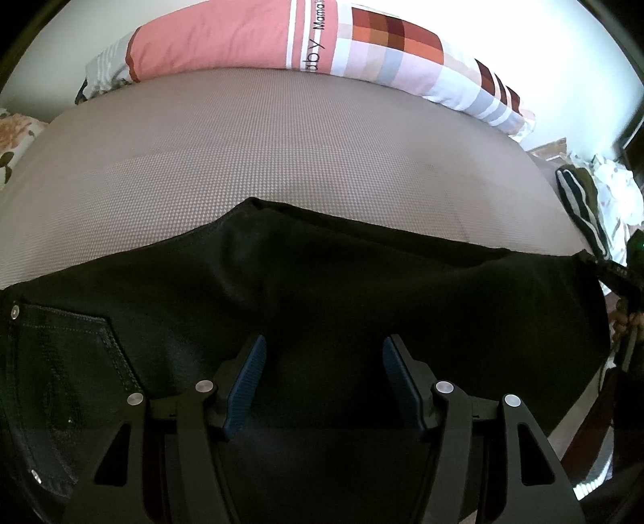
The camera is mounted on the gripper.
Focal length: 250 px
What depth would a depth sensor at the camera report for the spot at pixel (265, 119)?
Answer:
The z-distance from the camera to the spot at pixel (265, 119) is 0.226 metres.
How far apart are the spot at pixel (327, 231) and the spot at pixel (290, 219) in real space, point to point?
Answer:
A straight line from the spot at pixel (327, 231) to the spot at pixel (290, 219) would be 0.025 metres long.
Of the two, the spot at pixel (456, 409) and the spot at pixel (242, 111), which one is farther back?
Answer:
Comparing how far the spot at pixel (456, 409) and the spot at pixel (242, 111) are from the camera, the farther is the spot at pixel (242, 111).
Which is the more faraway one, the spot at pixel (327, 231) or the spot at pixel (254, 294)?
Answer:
Comparing the spot at pixel (327, 231) with the spot at pixel (254, 294), the object at greater depth is the spot at pixel (327, 231).
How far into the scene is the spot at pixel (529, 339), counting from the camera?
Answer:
Looking through the camera, the spot at pixel (529, 339) is about 0.137 metres away.
